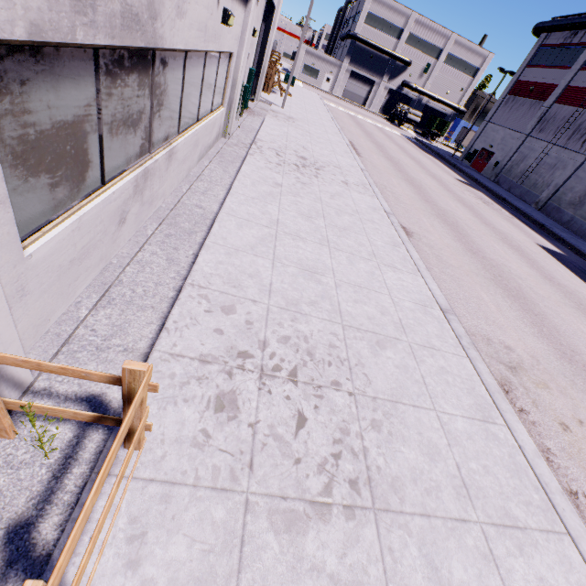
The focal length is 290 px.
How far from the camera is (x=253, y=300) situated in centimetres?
446

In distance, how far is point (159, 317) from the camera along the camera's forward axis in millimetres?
3828

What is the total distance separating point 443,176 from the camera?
2416 centimetres

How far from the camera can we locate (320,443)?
3133mm

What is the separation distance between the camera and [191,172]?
7.38 m

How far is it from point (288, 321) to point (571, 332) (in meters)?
9.18

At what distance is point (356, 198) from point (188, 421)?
931cm

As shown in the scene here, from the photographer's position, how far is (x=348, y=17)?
6356cm

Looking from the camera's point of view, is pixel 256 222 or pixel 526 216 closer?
pixel 256 222

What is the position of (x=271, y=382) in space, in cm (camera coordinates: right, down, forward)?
(-26, 107, 350)

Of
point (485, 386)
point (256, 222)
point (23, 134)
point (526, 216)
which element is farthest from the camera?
point (526, 216)

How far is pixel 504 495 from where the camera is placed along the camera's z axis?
3426 millimetres

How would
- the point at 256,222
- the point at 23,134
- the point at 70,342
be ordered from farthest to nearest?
the point at 256,222 > the point at 70,342 > the point at 23,134

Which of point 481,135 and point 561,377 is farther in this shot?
point 481,135

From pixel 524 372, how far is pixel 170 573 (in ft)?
22.7

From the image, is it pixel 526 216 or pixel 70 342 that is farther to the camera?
pixel 526 216

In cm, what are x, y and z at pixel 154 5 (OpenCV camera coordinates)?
(-163, -338, 344)

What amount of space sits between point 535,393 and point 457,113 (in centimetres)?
7008

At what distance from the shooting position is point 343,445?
3.21 metres

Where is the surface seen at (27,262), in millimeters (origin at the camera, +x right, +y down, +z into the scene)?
(-2306, -267, 2549)

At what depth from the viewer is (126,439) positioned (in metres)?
2.40

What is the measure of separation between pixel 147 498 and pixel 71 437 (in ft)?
2.96

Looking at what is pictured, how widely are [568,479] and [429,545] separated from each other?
3176 mm
